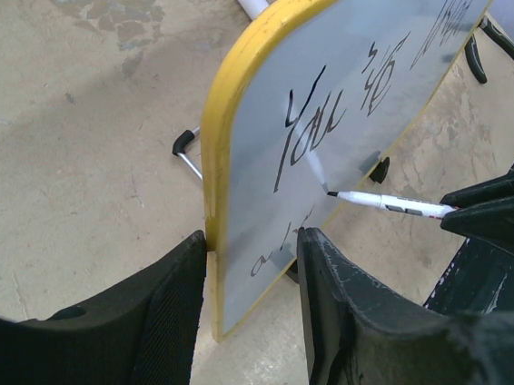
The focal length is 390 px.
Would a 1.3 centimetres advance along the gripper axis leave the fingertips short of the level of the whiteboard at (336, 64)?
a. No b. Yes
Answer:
b
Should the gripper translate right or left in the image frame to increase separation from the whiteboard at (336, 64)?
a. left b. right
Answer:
a
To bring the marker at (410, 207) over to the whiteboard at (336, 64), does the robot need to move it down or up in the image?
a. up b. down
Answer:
a
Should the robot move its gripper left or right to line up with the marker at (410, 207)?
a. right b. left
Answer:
a
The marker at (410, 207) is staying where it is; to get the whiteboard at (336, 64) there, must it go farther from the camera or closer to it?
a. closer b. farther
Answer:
b
